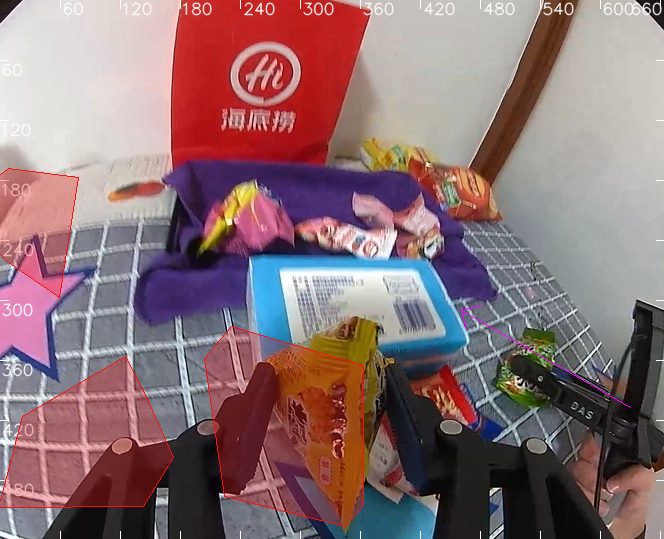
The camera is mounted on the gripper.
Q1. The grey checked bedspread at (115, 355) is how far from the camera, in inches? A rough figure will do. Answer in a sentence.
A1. The grey checked bedspread at (115, 355) sits 7 inches from the camera.

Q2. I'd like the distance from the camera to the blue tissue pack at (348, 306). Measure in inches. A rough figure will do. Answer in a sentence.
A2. The camera sees the blue tissue pack at (348, 306) at a depth of 8 inches.

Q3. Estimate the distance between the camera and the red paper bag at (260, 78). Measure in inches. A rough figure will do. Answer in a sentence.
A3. The red paper bag at (260, 78) appears at a camera distance of 12 inches.

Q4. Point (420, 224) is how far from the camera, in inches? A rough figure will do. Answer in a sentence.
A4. The scene depth at point (420, 224) is 12 inches.

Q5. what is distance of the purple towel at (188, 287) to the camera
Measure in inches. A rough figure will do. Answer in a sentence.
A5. The purple towel at (188, 287) sits 8 inches from the camera.

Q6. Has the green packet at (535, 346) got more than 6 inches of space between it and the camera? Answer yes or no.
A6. Yes

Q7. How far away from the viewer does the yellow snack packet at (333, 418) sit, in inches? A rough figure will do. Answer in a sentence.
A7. The camera sees the yellow snack packet at (333, 418) at a depth of 3 inches.

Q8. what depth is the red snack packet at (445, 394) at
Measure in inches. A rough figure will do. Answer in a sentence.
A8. The scene depth at the red snack packet at (445, 394) is 8 inches.

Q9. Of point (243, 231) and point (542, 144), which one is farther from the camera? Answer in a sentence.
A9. Of point (542, 144) and point (243, 231), the one with the larger depth is point (542, 144).

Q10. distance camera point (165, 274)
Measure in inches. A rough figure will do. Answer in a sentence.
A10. The z-distance from the camera to point (165, 274) is 8 inches.

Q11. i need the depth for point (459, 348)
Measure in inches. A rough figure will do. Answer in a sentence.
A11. Measured from the camera, point (459, 348) is 8 inches away.

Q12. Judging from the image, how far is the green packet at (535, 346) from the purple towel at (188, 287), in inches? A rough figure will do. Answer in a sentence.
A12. Between the green packet at (535, 346) and the purple towel at (188, 287), the distance is 12 inches.

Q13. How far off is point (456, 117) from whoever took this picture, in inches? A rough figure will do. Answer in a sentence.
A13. Along the camera's viewing axis, point (456, 117) is 23 inches out.

